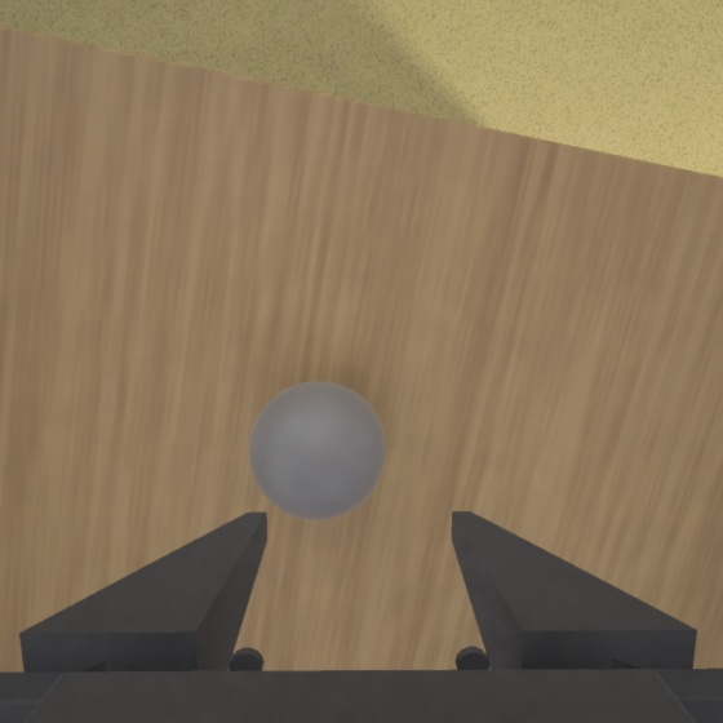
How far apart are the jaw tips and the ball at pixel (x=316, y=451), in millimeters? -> The ball at pixel (x=316, y=451) is 63 mm away.
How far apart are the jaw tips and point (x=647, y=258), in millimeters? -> Point (x=647, y=258) is 215 mm away.
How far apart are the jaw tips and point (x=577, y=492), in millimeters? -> Point (x=577, y=492) is 186 mm away.
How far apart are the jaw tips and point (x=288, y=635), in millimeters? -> Point (x=288, y=635) is 197 mm away.
